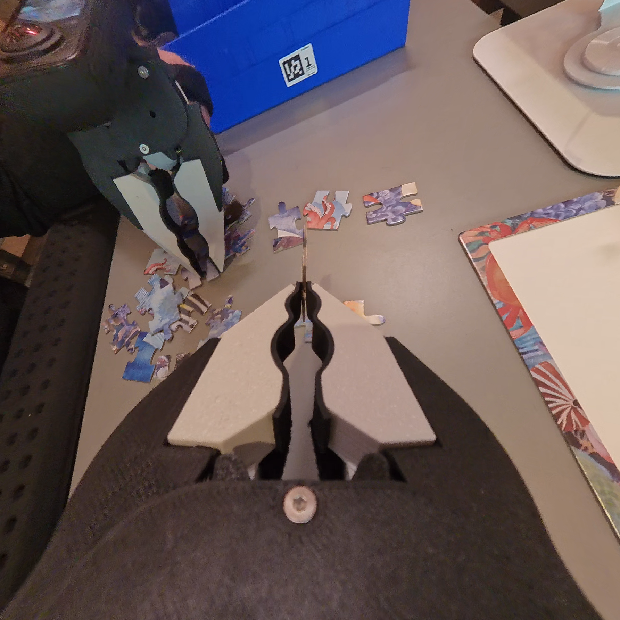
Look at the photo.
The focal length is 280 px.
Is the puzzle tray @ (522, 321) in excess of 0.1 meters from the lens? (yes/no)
Yes.

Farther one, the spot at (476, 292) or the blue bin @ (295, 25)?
The blue bin @ (295, 25).

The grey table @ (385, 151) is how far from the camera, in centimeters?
28 centimeters.

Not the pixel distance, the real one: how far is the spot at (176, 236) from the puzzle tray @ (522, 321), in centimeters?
26 centimeters.

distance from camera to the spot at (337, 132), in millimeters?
315 millimeters.

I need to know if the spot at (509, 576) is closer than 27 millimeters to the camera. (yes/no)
No.

